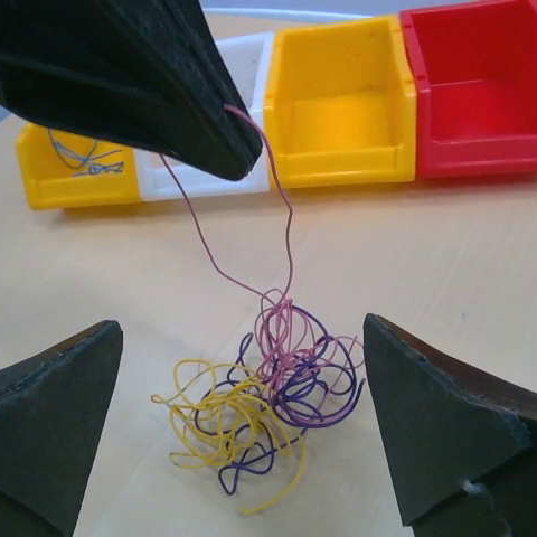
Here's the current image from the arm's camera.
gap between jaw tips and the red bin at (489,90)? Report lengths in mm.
430 mm
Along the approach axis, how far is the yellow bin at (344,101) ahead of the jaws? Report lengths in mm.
366 mm
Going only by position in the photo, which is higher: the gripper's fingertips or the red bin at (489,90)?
the red bin at (489,90)
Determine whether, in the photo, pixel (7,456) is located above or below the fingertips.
below
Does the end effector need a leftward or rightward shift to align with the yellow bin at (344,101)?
right
